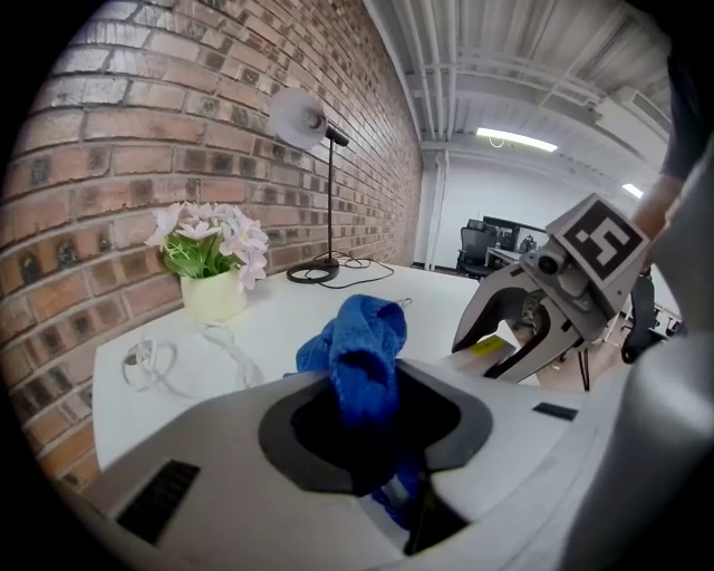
Please tell me the depth of the spot at (351, 242) as seen from the camera.
0.89 metres

Quick one: depth of the spot at (407, 211)?
2.20 metres

Compute the depth of the blue cloth located at (363, 347) in camera coordinates.
0.09 metres

How far is the spot at (451, 155) from where the picture was taken?
2.53 metres

How much farther than the spot at (234, 290) is the spot at (389, 288) from the camera?
0.20 metres

Estimate how far from the lens the spot at (432, 212) is.
3.24 metres

